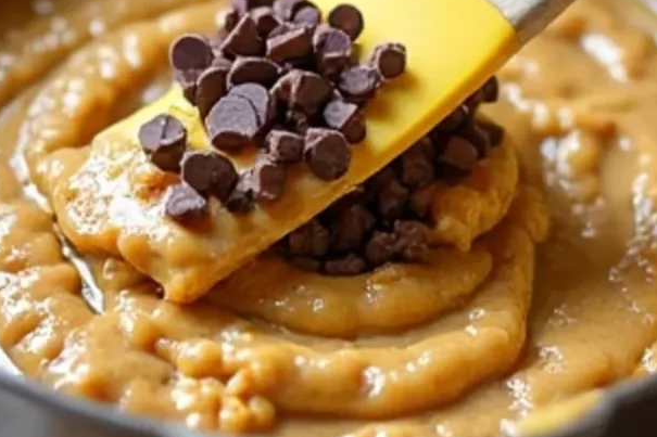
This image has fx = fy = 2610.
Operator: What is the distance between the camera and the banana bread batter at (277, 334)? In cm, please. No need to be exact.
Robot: 48 centimetres
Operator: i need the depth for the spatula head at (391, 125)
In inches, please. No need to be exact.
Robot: 19 inches
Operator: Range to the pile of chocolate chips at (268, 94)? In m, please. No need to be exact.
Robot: 0.49 metres
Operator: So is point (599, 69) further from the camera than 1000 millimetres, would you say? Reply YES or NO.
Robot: NO
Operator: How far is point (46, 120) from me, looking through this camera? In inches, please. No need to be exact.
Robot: 21 inches
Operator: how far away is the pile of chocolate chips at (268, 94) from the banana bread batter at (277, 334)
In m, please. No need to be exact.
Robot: 0.04 metres
